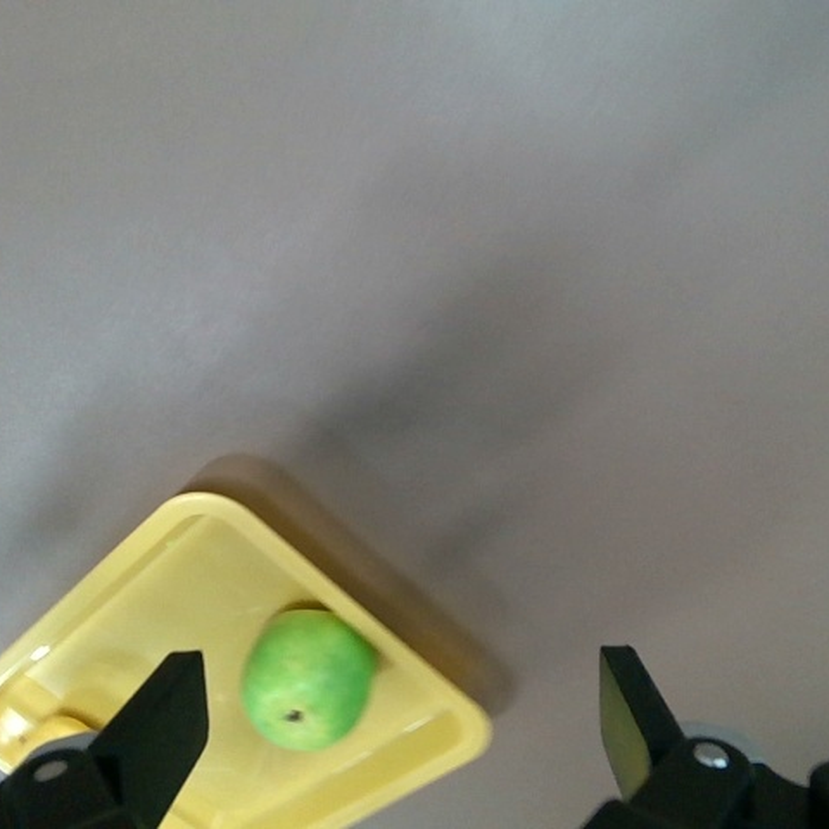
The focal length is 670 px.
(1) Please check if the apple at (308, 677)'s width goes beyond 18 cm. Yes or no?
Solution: No.
